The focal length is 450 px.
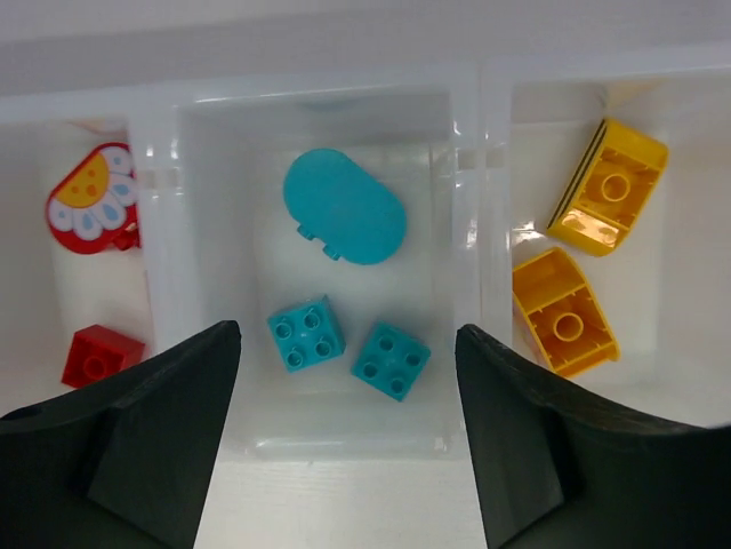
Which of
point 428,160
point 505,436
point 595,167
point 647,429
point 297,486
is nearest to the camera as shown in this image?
point 647,429

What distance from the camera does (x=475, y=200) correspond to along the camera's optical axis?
0.158 metres

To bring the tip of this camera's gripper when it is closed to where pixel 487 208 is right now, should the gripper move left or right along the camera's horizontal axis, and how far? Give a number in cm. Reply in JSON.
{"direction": "right", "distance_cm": 5.0}

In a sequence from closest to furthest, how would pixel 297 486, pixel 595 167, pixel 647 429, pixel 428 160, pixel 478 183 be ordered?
1. pixel 647 429
2. pixel 478 183
3. pixel 595 167
4. pixel 428 160
5. pixel 297 486

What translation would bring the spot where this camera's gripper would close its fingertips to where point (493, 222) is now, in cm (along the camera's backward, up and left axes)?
(-1.0, 3.8, -5.3)

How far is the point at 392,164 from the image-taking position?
0.232 m

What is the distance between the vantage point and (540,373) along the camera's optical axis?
0.325 feet

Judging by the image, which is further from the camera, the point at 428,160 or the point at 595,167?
the point at 428,160

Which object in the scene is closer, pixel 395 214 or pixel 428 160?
pixel 395 214

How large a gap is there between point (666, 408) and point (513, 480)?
8.15 inches

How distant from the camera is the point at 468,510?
264 mm

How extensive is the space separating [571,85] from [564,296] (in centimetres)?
8.8

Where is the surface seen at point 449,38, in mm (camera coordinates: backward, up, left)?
(-221, 121, -44)

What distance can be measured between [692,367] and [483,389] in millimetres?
195

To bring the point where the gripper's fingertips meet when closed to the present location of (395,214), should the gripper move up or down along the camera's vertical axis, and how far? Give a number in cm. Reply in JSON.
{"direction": "up", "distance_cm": 4.8}

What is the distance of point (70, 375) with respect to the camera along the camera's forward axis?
244 millimetres

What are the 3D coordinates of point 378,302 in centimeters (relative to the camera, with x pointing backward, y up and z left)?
(-24.4, -1.1, -1.0)

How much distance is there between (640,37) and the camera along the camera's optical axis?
215 mm

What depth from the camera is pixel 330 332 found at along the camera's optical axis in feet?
0.755

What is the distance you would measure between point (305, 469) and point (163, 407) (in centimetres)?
19.4

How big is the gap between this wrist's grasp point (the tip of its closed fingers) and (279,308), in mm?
107

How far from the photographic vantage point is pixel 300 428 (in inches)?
9.43

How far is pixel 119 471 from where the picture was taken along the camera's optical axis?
0.256ft

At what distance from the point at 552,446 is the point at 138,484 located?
7.6 centimetres

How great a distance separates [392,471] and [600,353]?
136 mm

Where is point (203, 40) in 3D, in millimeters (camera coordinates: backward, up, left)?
(-231, 126, 82)

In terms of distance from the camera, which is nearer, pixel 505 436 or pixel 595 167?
pixel 505 436
